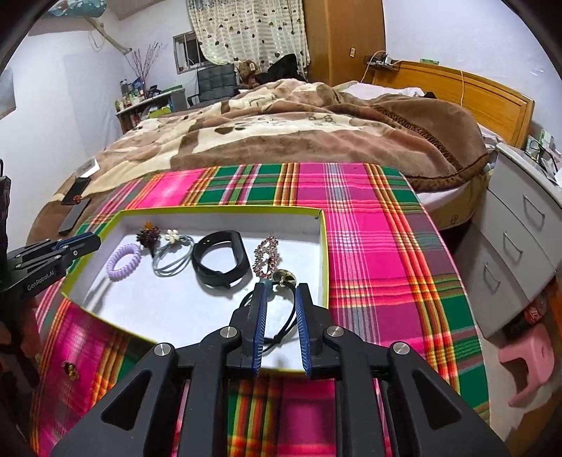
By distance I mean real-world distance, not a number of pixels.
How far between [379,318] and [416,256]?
0.087 meters

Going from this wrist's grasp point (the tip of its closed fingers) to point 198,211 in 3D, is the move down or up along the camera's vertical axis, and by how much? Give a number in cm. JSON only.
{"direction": "up", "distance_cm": 6.4}

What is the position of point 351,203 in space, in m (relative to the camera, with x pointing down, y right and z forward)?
(-0.041, 0.092, 0.266)

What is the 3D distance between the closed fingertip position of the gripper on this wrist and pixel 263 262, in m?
0.069

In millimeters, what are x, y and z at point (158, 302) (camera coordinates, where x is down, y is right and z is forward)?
(64, -116, 177)

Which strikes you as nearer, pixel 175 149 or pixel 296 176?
pixel 296 176

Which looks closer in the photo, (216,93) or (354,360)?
(354,360)

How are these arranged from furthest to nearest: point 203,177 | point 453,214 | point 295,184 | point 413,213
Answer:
point 453,214 > point 203,177 > point 295,184 > point 413,213

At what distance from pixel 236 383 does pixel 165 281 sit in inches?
4.88

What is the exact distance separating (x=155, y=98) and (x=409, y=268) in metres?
2.586

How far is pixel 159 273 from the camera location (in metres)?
0.203

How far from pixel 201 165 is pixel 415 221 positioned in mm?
524

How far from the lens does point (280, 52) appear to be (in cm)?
181.2

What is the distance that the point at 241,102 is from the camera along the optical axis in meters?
1.064

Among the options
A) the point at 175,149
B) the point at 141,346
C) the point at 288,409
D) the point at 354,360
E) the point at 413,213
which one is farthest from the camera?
the point at 175,149

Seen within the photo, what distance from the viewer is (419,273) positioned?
17.9cm

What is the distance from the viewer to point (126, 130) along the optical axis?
5.881 feet

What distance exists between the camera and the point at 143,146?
76.1cm

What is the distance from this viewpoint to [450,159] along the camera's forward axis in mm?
471

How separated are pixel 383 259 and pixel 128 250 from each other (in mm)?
298

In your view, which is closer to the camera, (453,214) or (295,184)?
(295,184)

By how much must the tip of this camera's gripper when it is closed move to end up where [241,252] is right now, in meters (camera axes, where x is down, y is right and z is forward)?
(-0.021, -0.035, 0.062)

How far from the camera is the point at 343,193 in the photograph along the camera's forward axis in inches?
11.16

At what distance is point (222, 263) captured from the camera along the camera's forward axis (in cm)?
20.8

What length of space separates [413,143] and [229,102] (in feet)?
3.281

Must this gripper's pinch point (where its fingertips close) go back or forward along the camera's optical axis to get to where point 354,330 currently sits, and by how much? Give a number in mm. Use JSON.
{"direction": "forward", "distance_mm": 21}

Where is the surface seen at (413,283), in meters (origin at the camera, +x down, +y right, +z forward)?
(0.045, 0.126, 0.172)
